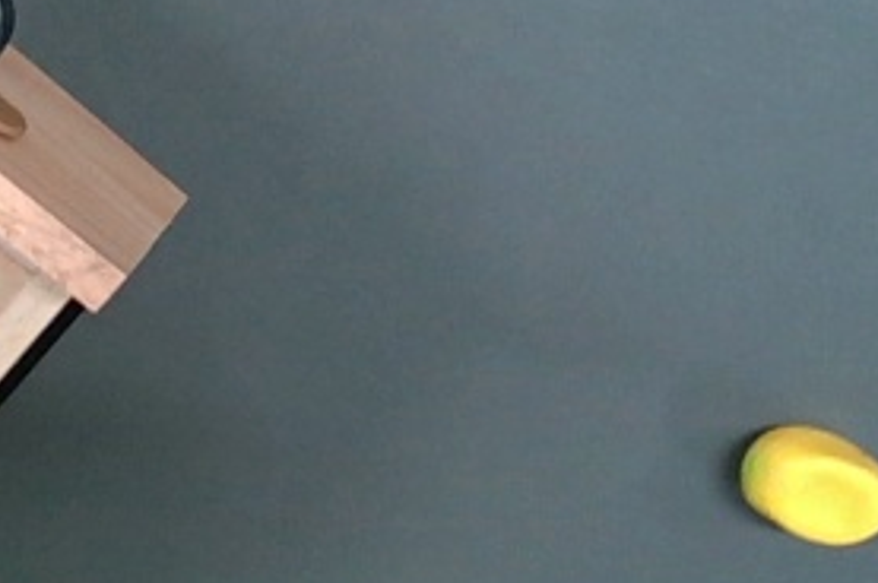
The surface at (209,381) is 0 mm above the tabletop.
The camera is 631 mm above the tabletop.
